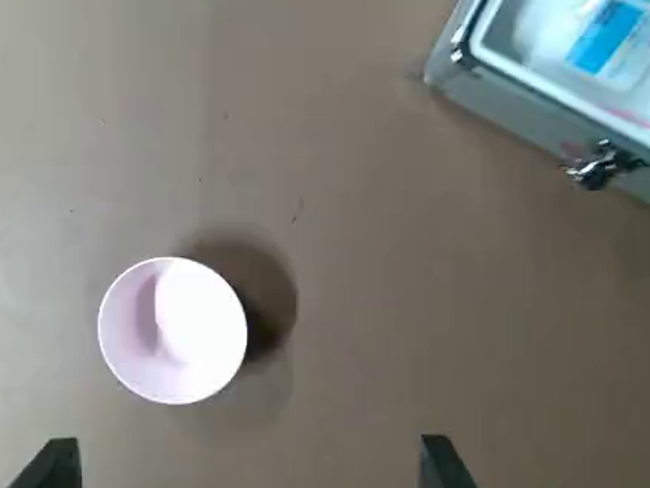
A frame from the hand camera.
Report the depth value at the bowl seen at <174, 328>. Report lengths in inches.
19.2 inches
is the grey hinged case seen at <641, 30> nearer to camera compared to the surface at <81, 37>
Yes
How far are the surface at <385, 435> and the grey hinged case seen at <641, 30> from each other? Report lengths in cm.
35.5 centimetres
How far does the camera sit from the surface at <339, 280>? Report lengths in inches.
19.1 inches
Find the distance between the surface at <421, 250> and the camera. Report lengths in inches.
18.9 inches
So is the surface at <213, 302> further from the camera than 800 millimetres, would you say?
No
